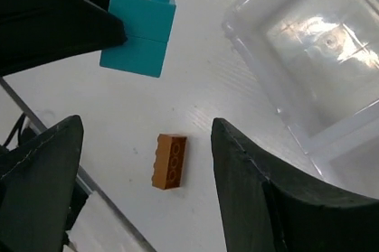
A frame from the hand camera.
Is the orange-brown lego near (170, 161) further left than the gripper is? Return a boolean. false
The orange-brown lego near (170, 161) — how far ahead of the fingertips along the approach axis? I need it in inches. approx. 5in
